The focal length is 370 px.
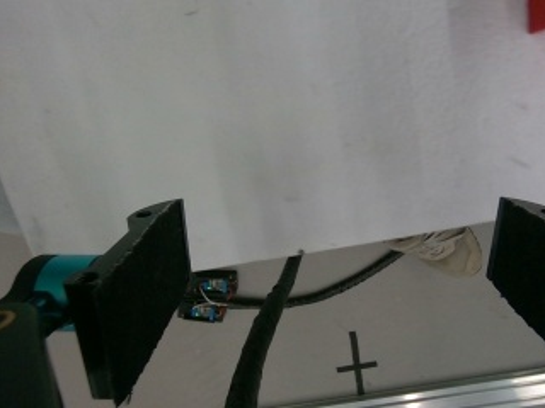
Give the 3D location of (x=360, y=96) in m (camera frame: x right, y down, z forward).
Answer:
(0.035, -0.043, 0.144)

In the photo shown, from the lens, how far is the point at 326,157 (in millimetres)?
151

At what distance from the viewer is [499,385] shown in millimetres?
740

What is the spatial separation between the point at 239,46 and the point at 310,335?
694 mm

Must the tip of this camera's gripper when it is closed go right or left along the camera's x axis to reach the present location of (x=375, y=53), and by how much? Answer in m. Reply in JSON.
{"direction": "right", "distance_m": 0.023}

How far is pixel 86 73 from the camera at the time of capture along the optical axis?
0.489ft

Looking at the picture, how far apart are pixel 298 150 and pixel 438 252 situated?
553 millimetres

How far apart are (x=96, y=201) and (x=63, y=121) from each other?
0.034 metres

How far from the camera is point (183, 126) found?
152 mm

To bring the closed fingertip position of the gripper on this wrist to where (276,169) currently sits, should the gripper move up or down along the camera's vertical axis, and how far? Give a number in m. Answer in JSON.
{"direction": "up", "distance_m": 0.021}

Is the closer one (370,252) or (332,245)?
(332,245)

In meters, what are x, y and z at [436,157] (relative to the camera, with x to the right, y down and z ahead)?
(0.068, -0.019, 0.148)

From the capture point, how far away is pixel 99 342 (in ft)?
0.214

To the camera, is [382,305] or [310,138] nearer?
[310,138]

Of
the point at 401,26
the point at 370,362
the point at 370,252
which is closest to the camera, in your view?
the point at 401,26

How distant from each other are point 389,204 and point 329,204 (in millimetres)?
25

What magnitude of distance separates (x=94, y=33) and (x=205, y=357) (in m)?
0.760

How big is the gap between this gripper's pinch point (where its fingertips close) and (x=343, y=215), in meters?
0.047

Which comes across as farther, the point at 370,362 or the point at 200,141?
the point at 370,362

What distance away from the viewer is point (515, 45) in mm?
136

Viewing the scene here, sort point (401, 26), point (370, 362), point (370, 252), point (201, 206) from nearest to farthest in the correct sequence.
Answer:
point (401, 26)
point (201, 206)
point (370, 252)
point (370, 362)

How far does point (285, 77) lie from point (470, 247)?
1.903ft

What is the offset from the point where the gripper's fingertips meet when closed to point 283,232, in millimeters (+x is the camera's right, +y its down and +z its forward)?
(-12, 6, 49)

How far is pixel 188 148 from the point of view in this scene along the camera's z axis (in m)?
0.154

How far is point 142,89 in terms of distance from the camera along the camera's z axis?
14.9 cm

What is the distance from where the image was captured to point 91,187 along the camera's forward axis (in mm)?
161

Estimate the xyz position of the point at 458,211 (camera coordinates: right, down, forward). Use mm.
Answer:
(80, 3, 153)
